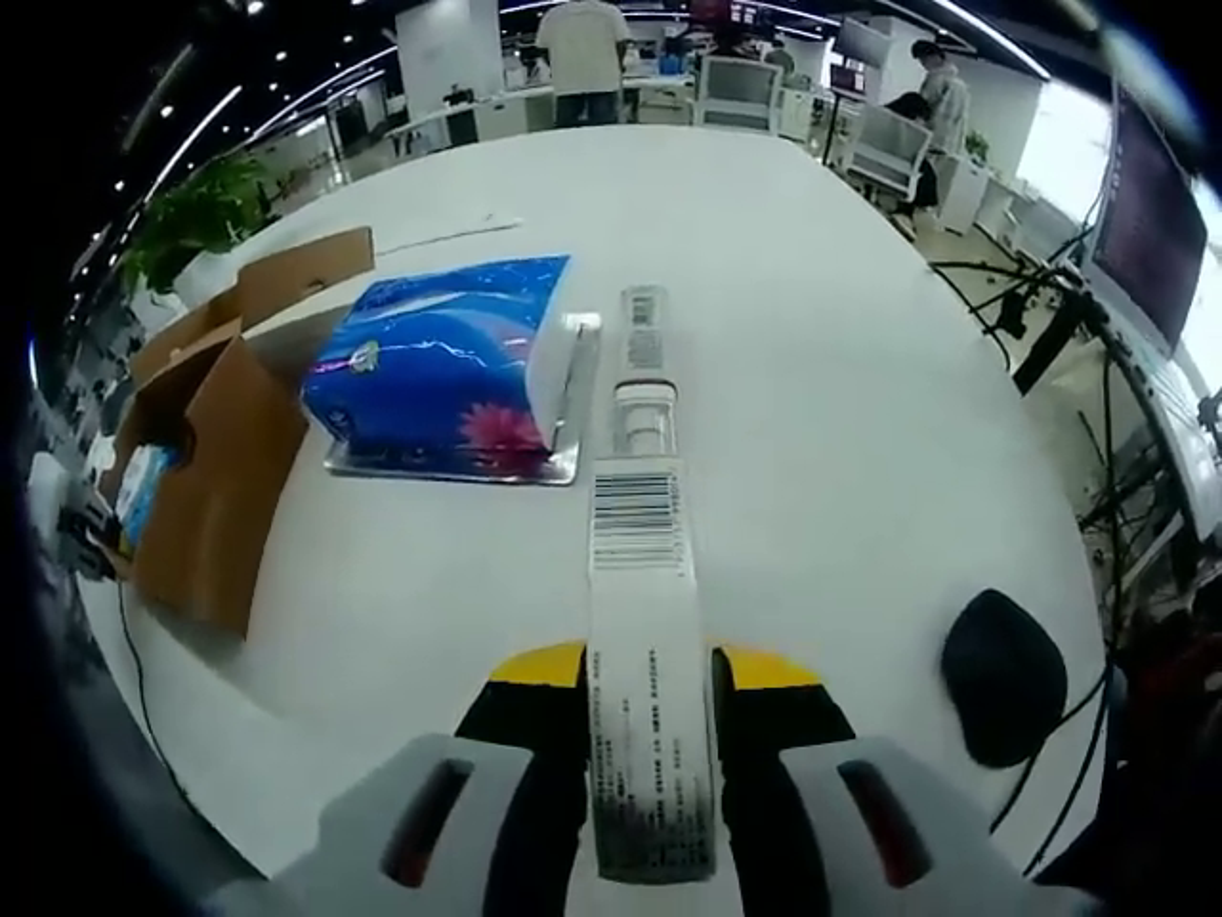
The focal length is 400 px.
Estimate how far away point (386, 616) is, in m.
0.146
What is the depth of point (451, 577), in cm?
15.7
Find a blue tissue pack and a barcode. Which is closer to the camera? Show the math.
Blue tissue pack: pixel (440, 363), depth ≈ 14.8 cm
Barcode: pixel (638, 526), depth ≈ 9.8 cm
Depths: 9.8 < 14.8
Answer: barcode
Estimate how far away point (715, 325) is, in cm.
24.1
